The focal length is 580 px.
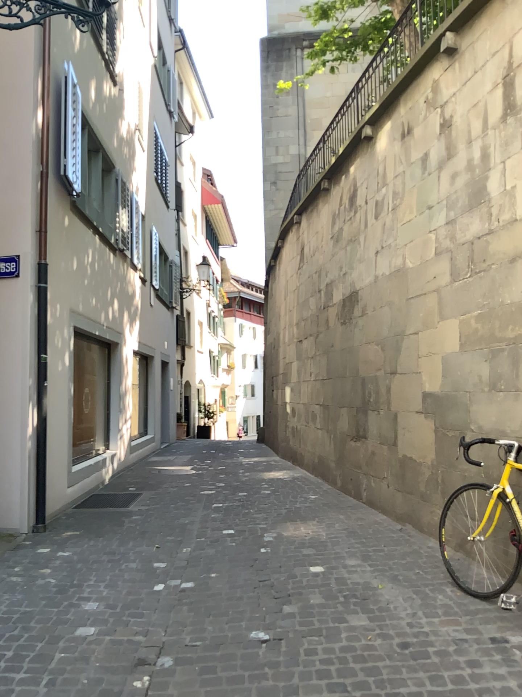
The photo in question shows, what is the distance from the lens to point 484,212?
4.10 metres

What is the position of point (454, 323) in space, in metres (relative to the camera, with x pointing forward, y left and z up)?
(4.43, -1.47, 0.17)

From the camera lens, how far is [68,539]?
4875 mm

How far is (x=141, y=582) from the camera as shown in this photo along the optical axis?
12.7 ft

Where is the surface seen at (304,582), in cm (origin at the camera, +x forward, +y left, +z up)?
(381, -28, -155)

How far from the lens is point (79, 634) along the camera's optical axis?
312cm

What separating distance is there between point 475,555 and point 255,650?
5.36ft

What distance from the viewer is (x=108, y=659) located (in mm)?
2863

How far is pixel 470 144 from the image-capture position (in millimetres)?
4355

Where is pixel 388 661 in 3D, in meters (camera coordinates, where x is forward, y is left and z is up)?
(2.73, -0.60, -1.49)

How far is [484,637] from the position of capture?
2.93 metres

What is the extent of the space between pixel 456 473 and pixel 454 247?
173 cm

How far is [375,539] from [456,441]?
1052 mm

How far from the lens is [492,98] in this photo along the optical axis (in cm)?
406

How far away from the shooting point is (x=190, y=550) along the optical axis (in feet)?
15.1
